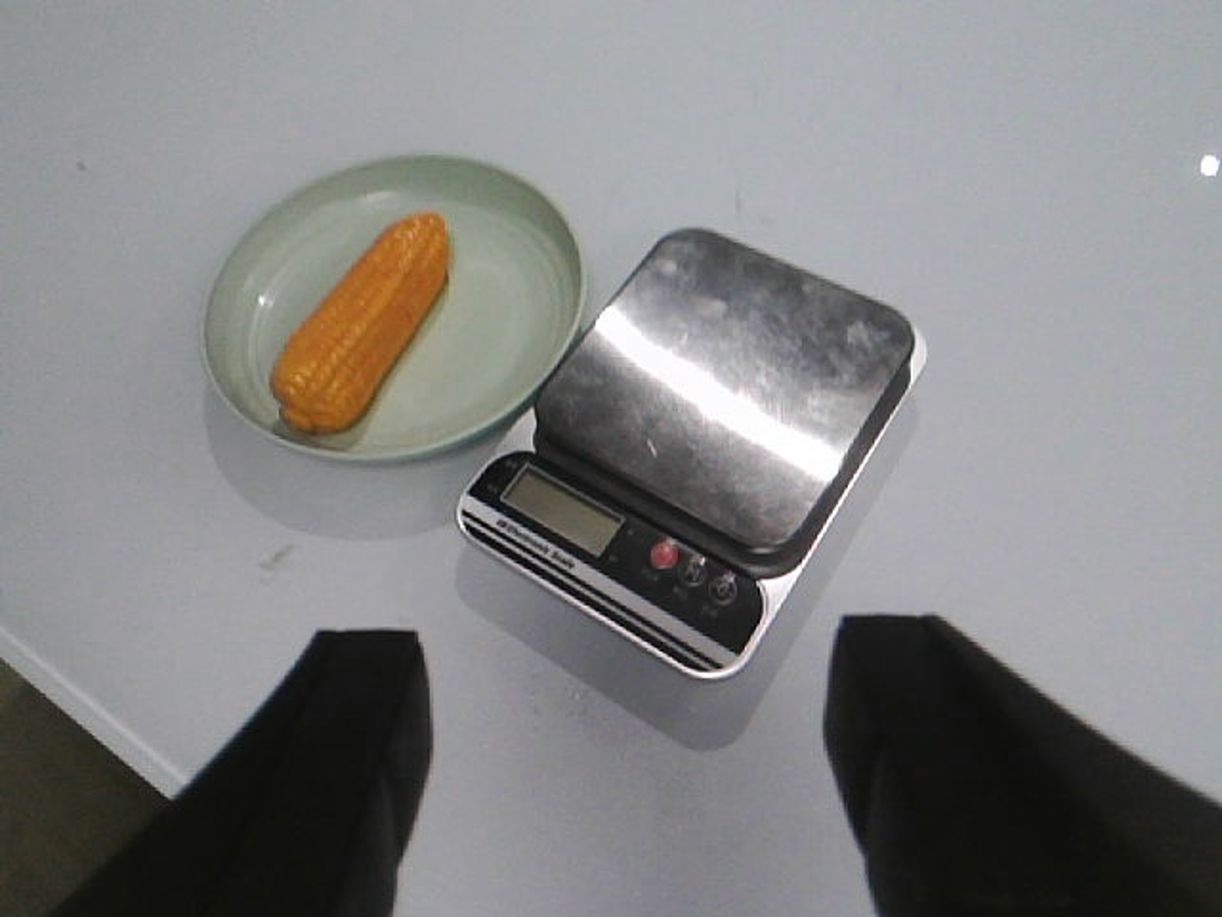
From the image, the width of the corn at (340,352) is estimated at 4.4 centimetres.
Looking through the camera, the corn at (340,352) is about 44.1 centimetres away.
